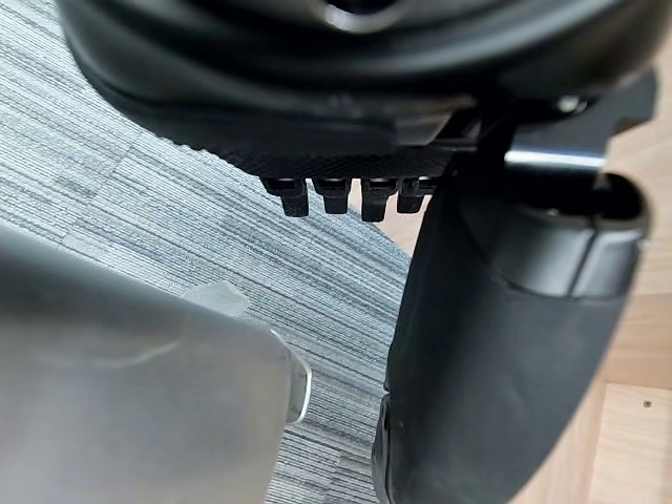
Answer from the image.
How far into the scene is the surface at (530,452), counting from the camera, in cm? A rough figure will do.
6 centimeters
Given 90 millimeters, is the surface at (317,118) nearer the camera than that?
yes
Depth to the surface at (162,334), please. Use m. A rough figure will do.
0.09 meters
